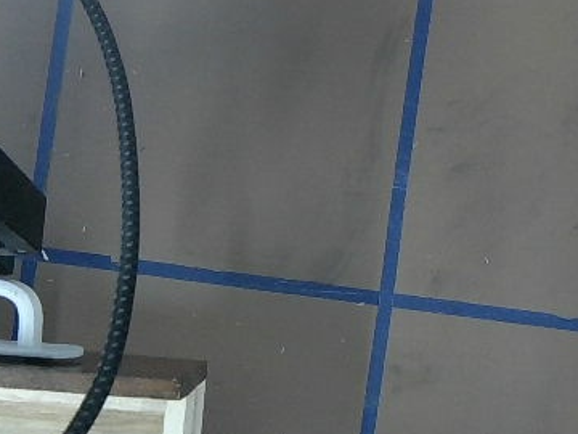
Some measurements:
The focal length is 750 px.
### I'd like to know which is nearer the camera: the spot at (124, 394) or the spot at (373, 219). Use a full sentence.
When the spot at (124, 394) and the spot at (373, 219) are compared by distance to the camera, the closer is the spot at (124, 394).

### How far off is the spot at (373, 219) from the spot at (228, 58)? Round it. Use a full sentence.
The distance of the spot at (228, 58) from the spot at (373, 219) is about 15 centimeters.

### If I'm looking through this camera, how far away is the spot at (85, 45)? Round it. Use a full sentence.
The distance from the camera to the spot at (85, 45) is 53 centimeters.

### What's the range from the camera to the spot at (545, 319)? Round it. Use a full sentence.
The camera sees the spot at (545, 319) at a depth of 50 centimeters.

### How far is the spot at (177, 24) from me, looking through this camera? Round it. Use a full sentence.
From the viewpoint of this photo, the spot at (177, 24) is 52 centimeters away.

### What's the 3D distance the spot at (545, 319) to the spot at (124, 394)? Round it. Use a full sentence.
From the spot at (545, 319) to the spot at (124, 394) it is 30 centimeters.

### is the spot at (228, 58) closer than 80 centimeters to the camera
Yep.

